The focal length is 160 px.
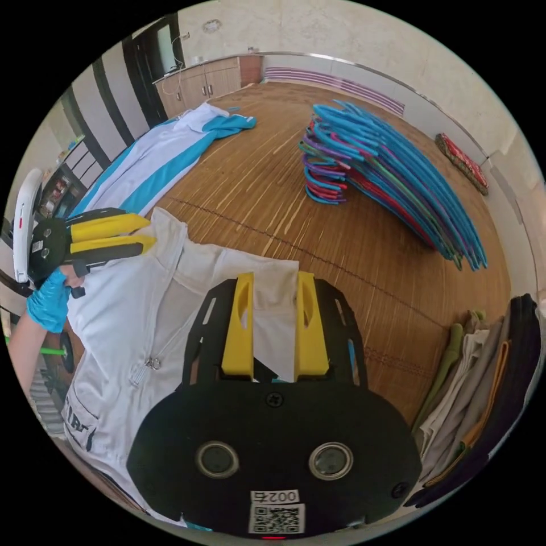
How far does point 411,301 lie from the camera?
0.789ft

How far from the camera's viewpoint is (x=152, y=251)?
229 millimetres

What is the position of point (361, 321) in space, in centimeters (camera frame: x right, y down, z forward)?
(13.5, 7.0, 22.5)

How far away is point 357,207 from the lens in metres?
0.296

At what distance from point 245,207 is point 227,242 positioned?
3.13 inches

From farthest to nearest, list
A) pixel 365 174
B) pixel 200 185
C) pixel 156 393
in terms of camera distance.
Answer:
pixel 200 185 > pixel 365 174 > pixel 156 393

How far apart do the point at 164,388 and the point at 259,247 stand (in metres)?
0.270

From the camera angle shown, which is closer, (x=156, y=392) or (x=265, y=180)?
(x=156, y=392)

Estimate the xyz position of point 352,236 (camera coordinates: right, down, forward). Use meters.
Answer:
(0.142, -0.073, 0.271)

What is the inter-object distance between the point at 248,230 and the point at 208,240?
72mm

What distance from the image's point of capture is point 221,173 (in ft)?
1.021

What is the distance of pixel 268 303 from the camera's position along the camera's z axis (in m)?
0.210

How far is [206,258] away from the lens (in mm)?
234

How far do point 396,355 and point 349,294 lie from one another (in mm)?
144

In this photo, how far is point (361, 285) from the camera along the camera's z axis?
243 mm

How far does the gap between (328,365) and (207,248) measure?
0.244 m

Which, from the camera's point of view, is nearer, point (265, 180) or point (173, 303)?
point (173, 303)

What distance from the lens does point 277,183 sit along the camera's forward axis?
0.303 meters

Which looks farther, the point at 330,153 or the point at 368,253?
the point at 368,253

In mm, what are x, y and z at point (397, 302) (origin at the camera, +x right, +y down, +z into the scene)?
(220, 48, 238)

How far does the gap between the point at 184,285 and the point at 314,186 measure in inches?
10.82

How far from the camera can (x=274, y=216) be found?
275 millimetres

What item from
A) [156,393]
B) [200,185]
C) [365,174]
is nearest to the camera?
[156,393]
